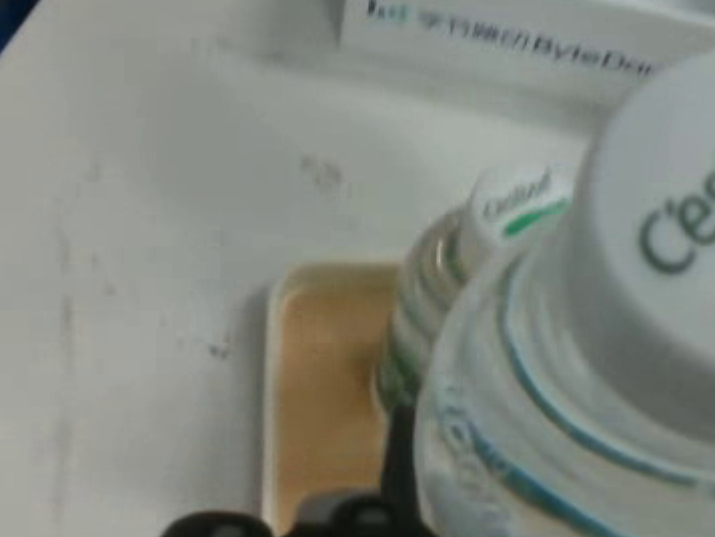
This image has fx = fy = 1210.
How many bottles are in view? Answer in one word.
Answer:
Two
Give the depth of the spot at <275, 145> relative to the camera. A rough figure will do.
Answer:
551 millimetres
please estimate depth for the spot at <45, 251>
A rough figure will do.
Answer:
522 millimetres
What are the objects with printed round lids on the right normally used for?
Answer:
Holding drinks
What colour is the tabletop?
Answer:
White or light grey
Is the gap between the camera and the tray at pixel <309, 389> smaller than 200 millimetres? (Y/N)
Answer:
N
